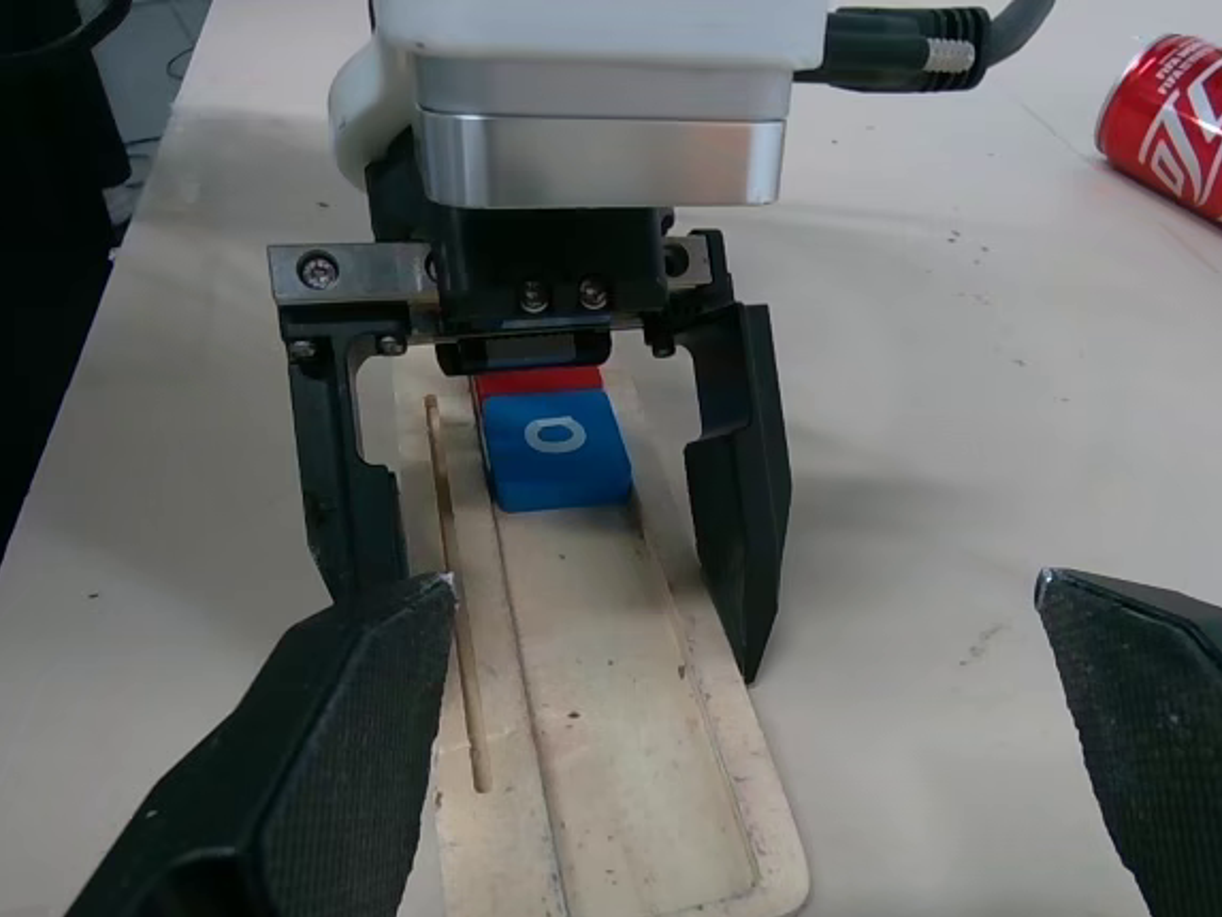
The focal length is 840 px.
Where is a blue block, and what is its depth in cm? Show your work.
Position in the image: (553, 446)
Edge pixels: (487, 456), (622, 443)
Apparent size = √((622 - 487)² + (456 - 443)²) = 136 px
Physical size ≈ 3.1 cm
Depth = focal length × physical size / apparent size = 840 × 3.1 / 136 = 19.1 cm
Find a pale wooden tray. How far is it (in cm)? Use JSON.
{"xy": [619, 830], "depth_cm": 14.3}
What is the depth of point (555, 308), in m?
0.136
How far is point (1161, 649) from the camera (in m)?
0.076
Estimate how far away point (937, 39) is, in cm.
11.3
